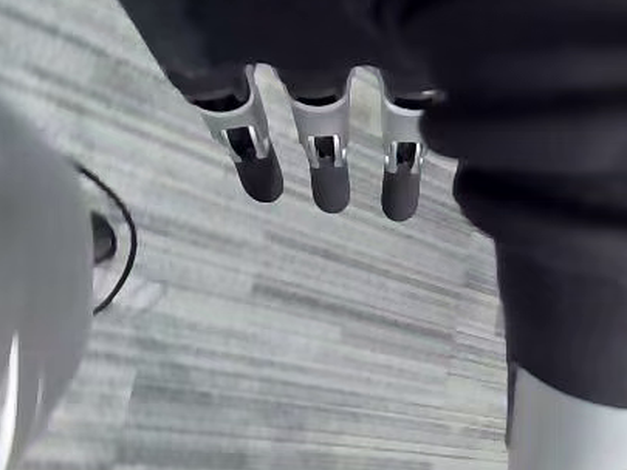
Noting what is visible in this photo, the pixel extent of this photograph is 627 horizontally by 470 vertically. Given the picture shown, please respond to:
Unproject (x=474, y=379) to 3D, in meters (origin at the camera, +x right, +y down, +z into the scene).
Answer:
(0.260, 0.235, 0.707)

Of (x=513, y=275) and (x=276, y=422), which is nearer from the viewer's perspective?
(x=513, y=275)

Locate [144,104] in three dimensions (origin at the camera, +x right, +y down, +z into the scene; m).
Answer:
(-0.186, -0.143, 0.582)

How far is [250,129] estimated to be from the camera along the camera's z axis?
15.8 centimetres

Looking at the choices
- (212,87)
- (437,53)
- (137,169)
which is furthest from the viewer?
(137,169)

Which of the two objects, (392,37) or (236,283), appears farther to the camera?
(236,283)

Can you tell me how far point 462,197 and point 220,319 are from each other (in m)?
0.548

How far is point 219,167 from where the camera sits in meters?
0.609

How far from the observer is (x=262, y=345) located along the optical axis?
1.969 feet

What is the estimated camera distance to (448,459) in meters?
0.673

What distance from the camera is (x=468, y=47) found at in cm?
5.3

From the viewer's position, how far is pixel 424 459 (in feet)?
2.171

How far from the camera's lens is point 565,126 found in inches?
1.89

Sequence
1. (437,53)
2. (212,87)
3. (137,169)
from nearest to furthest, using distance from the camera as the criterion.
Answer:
(437,53)
(212,87)
(137,169)

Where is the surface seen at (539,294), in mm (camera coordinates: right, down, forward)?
(30, 8, 58)

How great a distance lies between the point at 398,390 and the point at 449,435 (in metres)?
0.121

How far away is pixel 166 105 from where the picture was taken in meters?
0.592

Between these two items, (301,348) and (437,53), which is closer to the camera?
(437,53)

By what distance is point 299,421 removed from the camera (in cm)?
60.3

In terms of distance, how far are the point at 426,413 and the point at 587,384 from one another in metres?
0.678

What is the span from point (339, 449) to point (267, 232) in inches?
12.36

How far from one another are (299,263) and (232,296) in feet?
0.322

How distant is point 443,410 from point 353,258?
28.1 centimetres
